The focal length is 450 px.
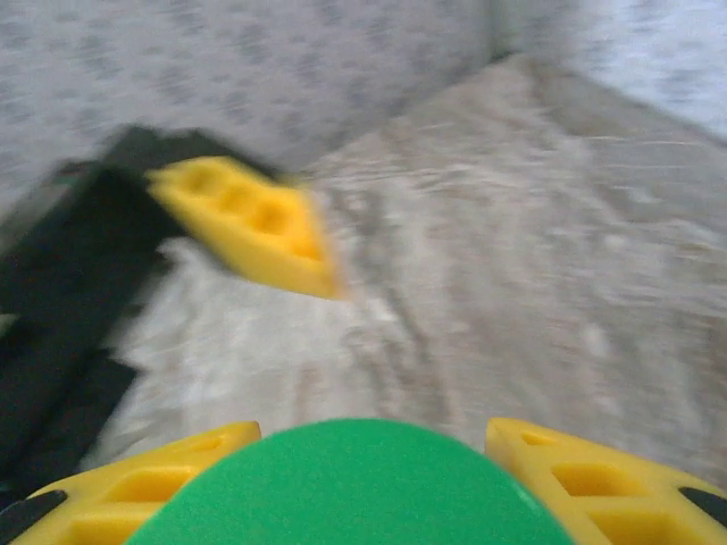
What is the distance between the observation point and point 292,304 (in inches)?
19.48

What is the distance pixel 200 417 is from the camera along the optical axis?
0.438m

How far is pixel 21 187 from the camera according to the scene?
1.857 feet

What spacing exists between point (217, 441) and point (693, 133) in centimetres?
58.6

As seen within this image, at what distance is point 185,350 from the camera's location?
0.499 metres

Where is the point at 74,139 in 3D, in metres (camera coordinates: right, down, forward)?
(-0.369, -0.170, 0.558)

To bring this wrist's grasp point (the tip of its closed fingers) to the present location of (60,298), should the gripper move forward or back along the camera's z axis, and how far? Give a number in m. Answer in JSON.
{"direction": "forward", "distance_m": 0.046}

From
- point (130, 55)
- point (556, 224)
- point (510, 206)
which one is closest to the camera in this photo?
point (556, 224)

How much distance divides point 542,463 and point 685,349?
360 millimetres

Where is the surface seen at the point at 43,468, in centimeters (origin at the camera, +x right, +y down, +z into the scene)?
(-10.7, 6.5, 14.7)

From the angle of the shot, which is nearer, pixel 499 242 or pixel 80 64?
pixel 499 242

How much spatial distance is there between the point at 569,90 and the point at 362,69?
29.4 cm

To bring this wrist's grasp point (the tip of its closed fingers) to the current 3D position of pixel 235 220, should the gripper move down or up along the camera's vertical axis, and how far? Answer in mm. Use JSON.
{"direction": "up", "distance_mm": 51}

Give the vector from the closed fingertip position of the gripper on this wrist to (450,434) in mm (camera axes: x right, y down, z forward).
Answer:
(68, 95, 265)

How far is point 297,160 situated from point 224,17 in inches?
8.92

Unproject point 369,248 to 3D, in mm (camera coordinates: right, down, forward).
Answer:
(5, -29, 514)

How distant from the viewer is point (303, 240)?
5.23 inches

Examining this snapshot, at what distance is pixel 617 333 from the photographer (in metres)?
0.371

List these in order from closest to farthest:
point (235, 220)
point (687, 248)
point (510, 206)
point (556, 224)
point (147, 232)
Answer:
1. point (235, 220)
2. point (147, 232)
3. point (687, 248)
4. point (556, 224)
5. point (510, 206)

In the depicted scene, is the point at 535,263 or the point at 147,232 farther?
the point at 535,263

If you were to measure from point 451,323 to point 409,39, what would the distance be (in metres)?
0.470

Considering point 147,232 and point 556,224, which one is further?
point 556,224

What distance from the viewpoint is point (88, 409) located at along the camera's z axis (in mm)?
157

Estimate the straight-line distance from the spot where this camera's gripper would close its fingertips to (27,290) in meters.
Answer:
0.111

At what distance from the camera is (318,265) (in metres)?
0.131

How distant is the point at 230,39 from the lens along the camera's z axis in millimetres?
563

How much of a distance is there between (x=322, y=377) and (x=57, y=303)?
30.8cm
